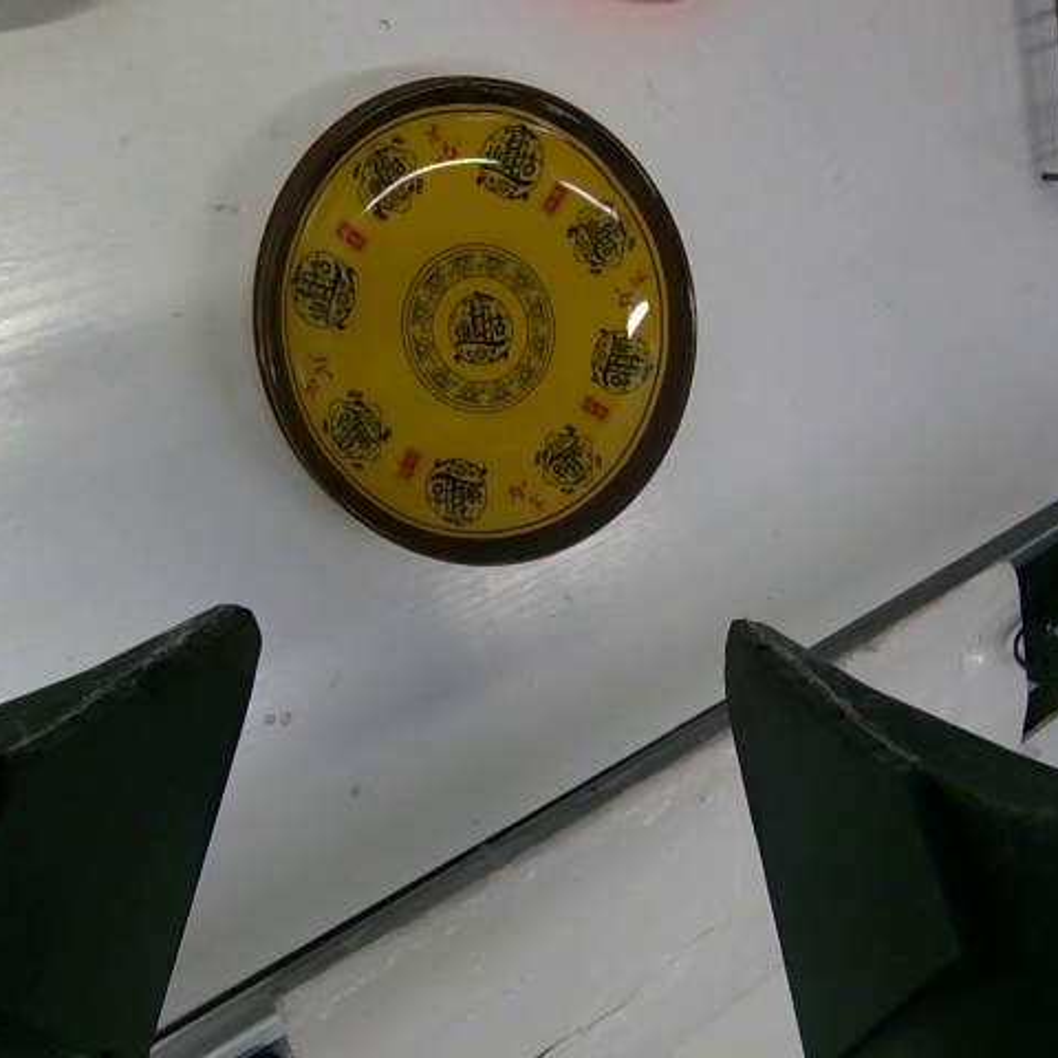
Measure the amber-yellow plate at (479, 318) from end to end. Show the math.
Physical size ≈ 14.9 cm
Edges: (474, 80), (474, 560)
Size in the image = 560 - 80 = 480 px
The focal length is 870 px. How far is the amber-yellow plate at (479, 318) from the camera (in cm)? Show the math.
Depth = focal length · physical size / size in the image = 870 · 14.9 / 480 = 27.0 cm
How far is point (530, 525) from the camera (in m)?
0.297
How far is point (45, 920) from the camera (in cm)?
8.7
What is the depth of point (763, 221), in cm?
34.2
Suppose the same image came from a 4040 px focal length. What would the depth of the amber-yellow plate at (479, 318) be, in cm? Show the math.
Depth = focal length · physical size / size in the image = 4040 · 14.9 / 480 = 125.4 cm
